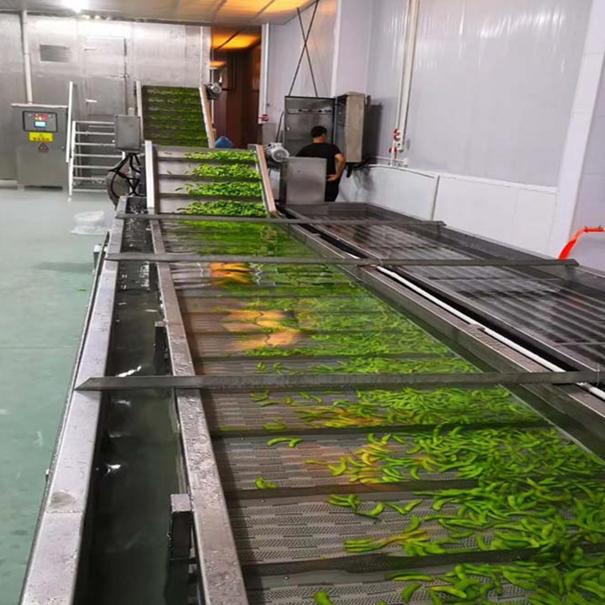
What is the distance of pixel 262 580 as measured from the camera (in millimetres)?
1525

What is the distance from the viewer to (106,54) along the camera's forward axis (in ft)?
49.2

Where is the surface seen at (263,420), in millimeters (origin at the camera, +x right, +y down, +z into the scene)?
(-146, 442, 2308)

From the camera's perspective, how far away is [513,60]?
6087 millimetres

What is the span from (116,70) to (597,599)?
52.0 ft

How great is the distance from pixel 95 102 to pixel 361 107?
8.46 meters

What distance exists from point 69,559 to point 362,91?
977 cm

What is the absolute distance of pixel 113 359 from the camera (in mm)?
3409

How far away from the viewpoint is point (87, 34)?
1482cm

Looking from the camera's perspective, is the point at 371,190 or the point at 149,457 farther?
the point at 371,190

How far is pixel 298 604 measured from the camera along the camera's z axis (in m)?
1.45

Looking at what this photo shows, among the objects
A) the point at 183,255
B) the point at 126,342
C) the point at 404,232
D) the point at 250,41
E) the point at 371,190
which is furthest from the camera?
the point at 250,41

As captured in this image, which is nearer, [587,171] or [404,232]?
[587,171]

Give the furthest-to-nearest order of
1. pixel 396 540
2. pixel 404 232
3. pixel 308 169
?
1. pixel 308 169
2. pixel 404 232
3. pixel 396 540

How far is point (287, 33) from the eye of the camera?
15147 millimetres

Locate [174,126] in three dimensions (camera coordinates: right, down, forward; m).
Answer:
(-2.27, -3.11, 11.10)

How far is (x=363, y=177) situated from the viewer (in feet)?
32.0

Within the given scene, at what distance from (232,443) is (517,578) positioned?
1.00 meters

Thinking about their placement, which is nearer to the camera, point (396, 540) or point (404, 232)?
point (396, 540)

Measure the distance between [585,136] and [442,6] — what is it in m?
3.63

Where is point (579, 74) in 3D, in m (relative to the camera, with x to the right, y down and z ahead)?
(2.17, -1.79, 5.00)

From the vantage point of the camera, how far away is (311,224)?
6373 mm

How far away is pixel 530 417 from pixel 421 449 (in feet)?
1.85
